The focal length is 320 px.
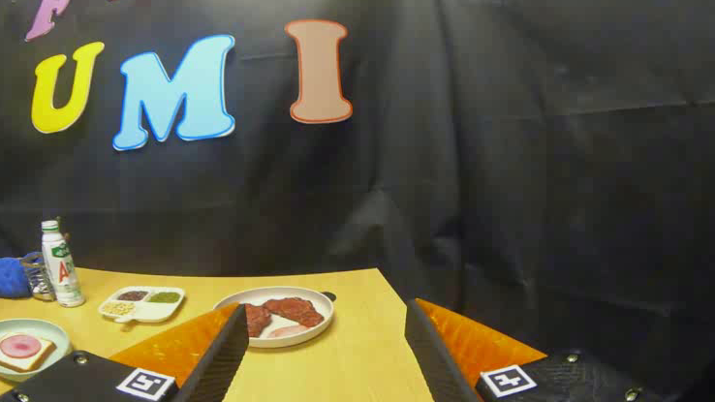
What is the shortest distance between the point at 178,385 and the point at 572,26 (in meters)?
0.873

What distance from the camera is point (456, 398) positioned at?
0.072 m

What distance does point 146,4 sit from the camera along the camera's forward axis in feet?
1.665

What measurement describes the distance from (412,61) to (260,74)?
32.0 centimetres

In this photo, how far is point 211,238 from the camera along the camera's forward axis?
58.1cm

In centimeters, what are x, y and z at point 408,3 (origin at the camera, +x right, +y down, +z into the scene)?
(12.2, -48.5, 55.5)

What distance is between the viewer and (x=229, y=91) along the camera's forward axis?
0.571 meters

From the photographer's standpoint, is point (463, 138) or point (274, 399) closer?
point (274, 399)

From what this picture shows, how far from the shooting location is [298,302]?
1.337 ft

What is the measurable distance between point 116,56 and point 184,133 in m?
0.323

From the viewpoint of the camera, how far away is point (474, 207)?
0.691 m

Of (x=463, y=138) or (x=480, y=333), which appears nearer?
(x=480, y=333)

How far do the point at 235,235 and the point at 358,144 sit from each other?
1.073 feet

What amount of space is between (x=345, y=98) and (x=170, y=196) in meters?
0.435

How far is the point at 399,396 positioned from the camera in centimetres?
22.6

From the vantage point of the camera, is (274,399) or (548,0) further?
(548,0)

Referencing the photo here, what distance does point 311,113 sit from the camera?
2.002 ft

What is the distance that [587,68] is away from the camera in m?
0.531

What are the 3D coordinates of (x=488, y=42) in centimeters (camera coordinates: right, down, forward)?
(29.0, -38.0, 55.6)

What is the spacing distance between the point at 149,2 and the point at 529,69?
93.3 cm

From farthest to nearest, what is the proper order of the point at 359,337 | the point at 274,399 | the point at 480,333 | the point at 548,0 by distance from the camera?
1. the point at 548,0
2. the point at 359,337
3. the point at 274,399
4. the point at 480,333

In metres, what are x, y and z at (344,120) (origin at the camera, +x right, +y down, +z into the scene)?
(-0.025, -0.187, 0.627)

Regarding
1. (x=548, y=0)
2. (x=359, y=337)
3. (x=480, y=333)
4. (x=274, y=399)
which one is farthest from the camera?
(x=548, y=0)
